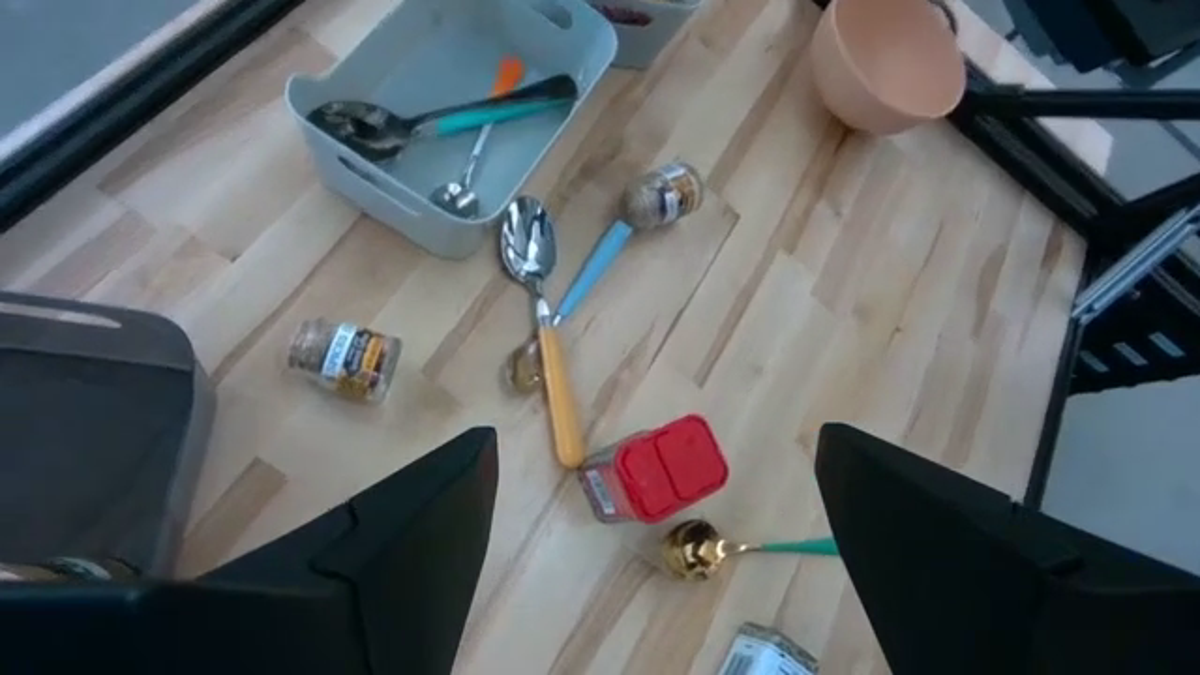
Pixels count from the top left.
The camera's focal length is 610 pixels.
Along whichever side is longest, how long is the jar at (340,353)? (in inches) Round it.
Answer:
2 inches.
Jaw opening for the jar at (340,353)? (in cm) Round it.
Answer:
4 centimetres.
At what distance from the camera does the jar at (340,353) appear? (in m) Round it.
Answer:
0.35 metres.
